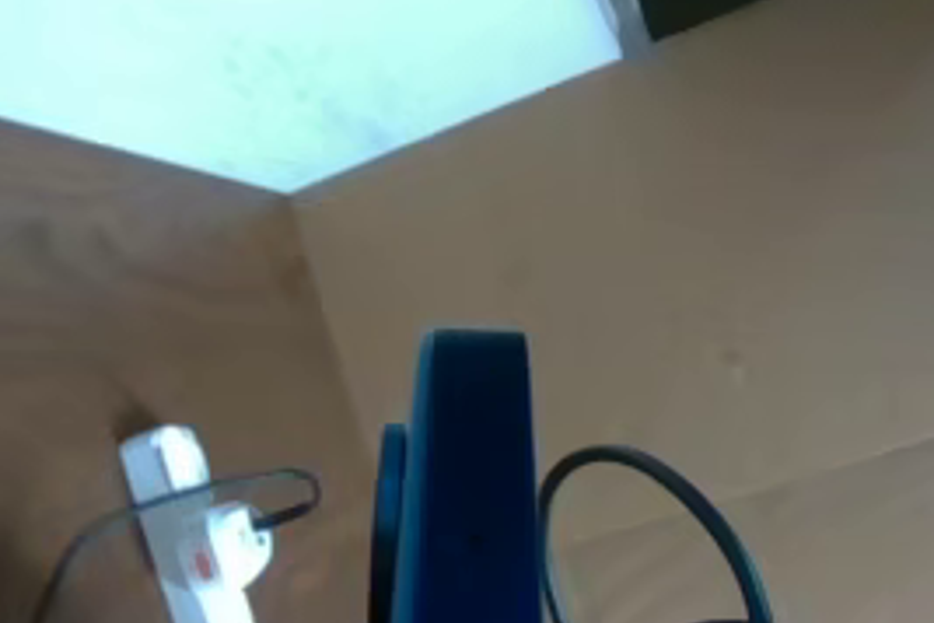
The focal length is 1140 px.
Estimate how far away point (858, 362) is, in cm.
97.7
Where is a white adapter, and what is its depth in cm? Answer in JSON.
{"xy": [204, 537], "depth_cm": 66.7}
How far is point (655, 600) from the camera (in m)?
1.046
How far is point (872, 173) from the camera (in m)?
0.964
